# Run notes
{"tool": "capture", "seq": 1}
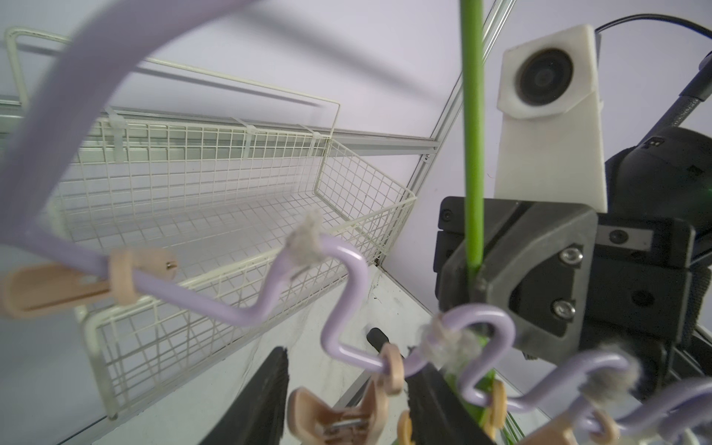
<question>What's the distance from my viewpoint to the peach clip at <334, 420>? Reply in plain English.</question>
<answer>Its depth is about 8.9cm.</answer>
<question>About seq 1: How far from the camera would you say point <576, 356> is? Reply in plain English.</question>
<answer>The depth is 9.8cm.</answer>
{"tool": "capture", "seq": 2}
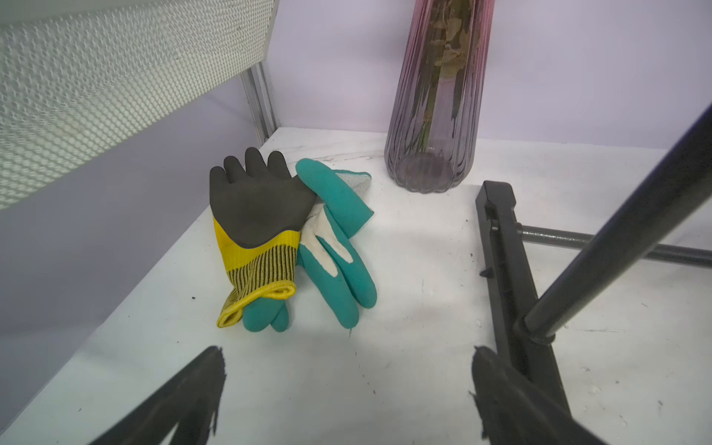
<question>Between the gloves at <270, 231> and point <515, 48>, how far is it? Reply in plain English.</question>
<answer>It comes to 37.4cm.</answer>
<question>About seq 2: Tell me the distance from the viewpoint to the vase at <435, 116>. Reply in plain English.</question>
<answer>I'd estimate 24.2cm.</answer>
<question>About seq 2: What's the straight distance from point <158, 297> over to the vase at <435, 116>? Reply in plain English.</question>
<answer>29.8cm or so.</answer>
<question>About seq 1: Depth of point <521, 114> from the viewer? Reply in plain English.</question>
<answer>Depth: 12.2cm.</answer>
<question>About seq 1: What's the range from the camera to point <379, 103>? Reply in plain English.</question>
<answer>About 43.3cm.</answer>
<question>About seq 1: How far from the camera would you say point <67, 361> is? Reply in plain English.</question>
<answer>The camera is 27.3cm from point <67, 361>.</answer>
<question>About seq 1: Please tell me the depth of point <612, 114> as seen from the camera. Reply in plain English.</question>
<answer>The camera is 47.3cm from point <612, 114>.</answer>
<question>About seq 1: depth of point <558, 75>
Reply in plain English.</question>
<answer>Depth: 11.0cm.</answer>
